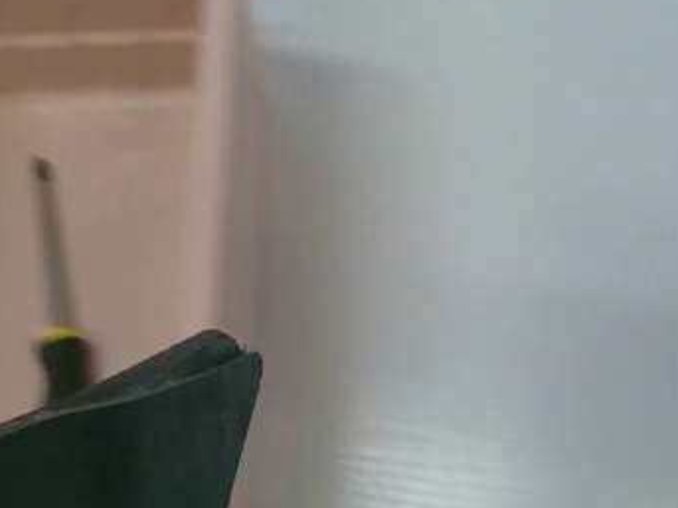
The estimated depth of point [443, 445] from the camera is 38.4 cm.
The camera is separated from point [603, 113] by 43.5 cm.
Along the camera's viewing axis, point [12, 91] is 45.5 cm out.
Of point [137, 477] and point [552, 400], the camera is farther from point [552, 400].
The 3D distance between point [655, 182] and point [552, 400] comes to 12.6 cm.
